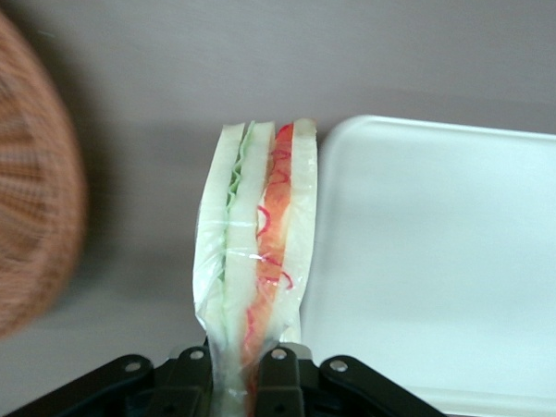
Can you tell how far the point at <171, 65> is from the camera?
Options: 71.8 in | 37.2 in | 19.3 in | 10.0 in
10.0 in
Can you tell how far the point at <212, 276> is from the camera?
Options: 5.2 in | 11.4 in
5.2 in
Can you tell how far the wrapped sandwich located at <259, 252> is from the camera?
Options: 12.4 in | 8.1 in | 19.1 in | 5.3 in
5.3 in
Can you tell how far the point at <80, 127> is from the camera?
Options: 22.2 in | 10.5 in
10.5 in
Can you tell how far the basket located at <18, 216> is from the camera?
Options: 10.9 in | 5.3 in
10.9 in
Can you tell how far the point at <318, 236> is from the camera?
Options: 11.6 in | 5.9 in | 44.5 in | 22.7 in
11.6 in
